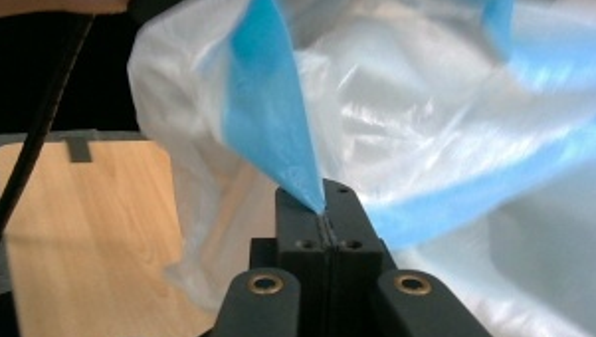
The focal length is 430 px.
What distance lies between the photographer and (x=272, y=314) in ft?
0.201

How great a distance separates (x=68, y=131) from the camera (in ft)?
4.058

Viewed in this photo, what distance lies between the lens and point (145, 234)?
0.373 m

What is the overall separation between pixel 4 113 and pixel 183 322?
1112 mm

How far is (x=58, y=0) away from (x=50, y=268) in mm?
219

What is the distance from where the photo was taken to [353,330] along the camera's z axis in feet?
0.263

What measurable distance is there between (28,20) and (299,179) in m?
1.189

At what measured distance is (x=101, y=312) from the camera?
0.297 m

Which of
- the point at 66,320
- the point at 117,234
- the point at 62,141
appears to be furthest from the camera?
the point at 62,141

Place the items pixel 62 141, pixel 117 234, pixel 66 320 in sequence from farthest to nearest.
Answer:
pixel 62 141 > pixel 117 234 > pixel 66 320

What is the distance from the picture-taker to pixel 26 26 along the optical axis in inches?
40.58

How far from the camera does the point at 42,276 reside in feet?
0.997

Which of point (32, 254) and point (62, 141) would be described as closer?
point (32, 254)

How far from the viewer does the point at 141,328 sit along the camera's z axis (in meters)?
0.297

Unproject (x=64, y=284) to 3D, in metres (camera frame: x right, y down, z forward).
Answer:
(-0.173, 0.086, 0.304)

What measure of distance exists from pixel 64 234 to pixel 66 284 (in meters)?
0.053

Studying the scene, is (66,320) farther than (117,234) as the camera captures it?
No

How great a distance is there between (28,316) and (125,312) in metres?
0.063

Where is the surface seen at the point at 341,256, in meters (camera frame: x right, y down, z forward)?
(0.008, 0.016, 0.078)

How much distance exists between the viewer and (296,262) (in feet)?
0.260

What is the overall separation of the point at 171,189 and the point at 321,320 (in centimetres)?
38.3

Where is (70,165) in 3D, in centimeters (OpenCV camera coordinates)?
(-22.6, -0.3, 41.4)
